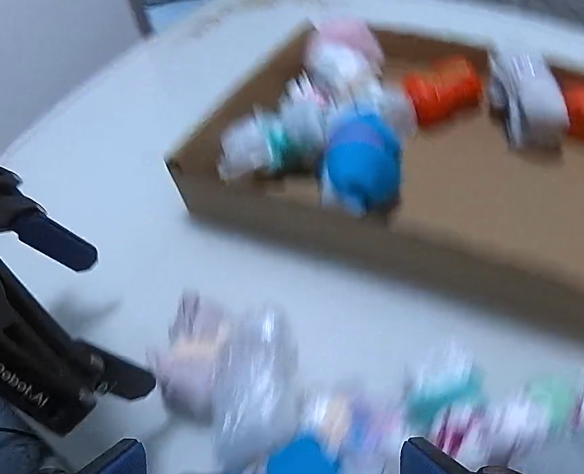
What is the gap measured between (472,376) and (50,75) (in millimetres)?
1319

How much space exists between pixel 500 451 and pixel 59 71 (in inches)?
53.83

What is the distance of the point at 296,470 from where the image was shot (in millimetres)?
170

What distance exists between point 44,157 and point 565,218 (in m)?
0.43

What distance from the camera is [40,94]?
3.897 ft

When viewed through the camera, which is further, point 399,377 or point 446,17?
point 446,17

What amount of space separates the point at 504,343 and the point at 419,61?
251 mm

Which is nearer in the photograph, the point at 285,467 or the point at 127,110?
the point at 285,467

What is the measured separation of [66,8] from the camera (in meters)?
1.16

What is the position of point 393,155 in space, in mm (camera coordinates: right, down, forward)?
(58, -48, 286)

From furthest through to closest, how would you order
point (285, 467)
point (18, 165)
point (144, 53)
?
point (144, 53) → point (18, 165) → point (285, 467)

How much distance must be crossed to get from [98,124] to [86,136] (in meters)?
0.02

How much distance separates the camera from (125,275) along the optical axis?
1.003 ft

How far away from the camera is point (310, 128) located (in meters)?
0.31

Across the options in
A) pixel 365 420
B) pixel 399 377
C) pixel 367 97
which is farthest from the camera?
pixel 367 97

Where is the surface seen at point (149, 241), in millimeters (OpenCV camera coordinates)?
(-92, 1, 321)

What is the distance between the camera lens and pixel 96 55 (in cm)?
129.4

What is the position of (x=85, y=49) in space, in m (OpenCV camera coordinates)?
(-0.557, -0.544, 1.259)

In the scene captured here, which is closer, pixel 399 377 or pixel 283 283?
pixel 399 377

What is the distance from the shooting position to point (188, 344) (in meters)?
0.22

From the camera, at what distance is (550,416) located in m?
0.17

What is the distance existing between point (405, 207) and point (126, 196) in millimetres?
200

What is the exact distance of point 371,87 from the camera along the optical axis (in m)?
0.33
